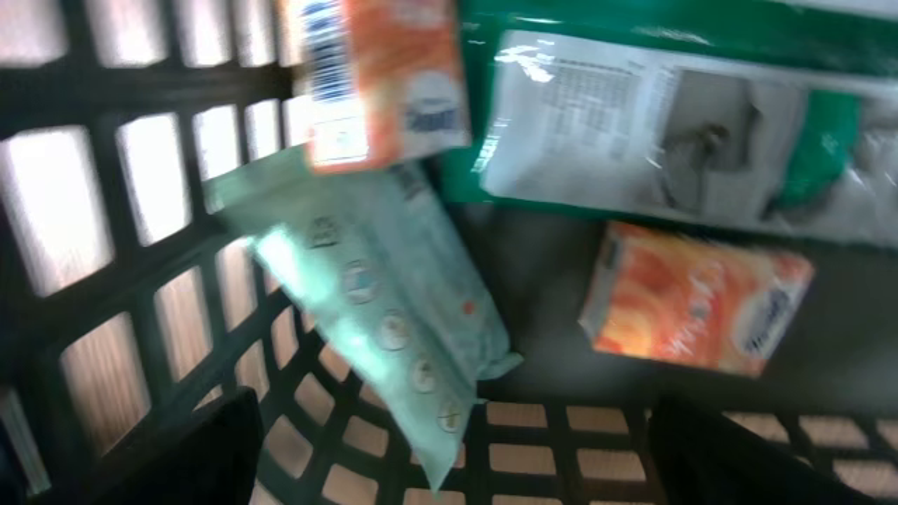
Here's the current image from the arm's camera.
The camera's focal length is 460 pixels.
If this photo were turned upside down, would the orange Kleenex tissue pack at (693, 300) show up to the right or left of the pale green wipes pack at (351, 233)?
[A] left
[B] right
[A]
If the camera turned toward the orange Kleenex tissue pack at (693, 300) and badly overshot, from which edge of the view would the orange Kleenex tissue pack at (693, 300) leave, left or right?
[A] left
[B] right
[A]
